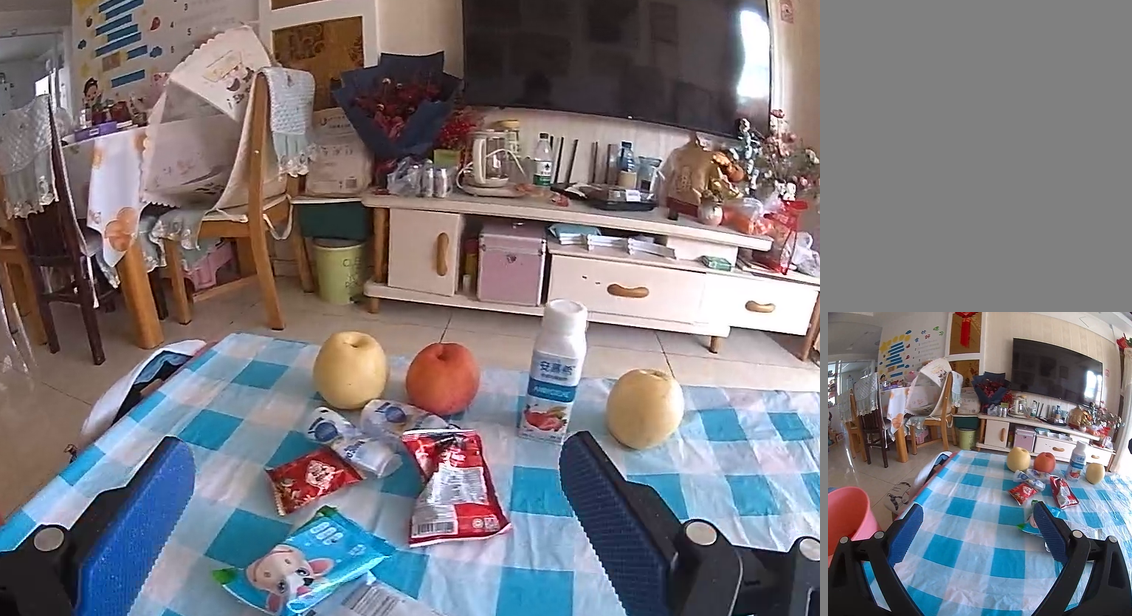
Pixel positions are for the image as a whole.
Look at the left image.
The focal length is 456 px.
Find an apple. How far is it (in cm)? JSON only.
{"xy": [442, 379], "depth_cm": 44.0}
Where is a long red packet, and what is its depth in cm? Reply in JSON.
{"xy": [454, 488], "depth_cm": 34.8}
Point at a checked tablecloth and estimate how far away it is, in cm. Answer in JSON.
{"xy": [746, 488], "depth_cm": 30.9}
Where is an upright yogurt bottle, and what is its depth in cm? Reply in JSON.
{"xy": [556, 374], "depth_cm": 38.4}
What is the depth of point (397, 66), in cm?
153.4
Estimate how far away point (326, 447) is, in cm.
39.2
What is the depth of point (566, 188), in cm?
153.0
